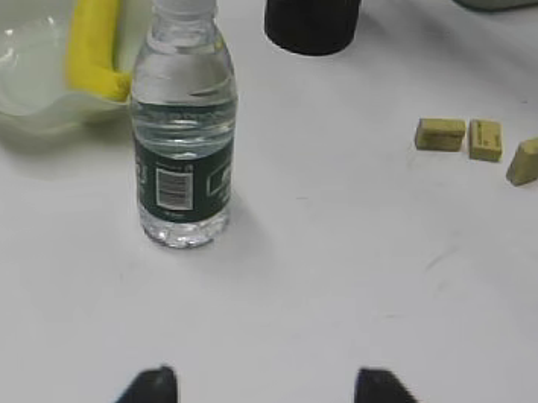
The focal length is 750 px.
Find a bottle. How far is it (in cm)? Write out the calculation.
Position in the image: (184, 90)
Edges: (131, 104), (236, 104)
Span in pixels = 236 − 131 = 105 px
True span ≈ 5.6 cm
Depth = focal length × true span ÷ span in pixels = 750 × 5.6 ÷ 105 = 40.0 cm
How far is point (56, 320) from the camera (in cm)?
42.5
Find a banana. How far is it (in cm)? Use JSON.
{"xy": [90, 73], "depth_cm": 51.7}
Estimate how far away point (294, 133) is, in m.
0.551
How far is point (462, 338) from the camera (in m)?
0.434
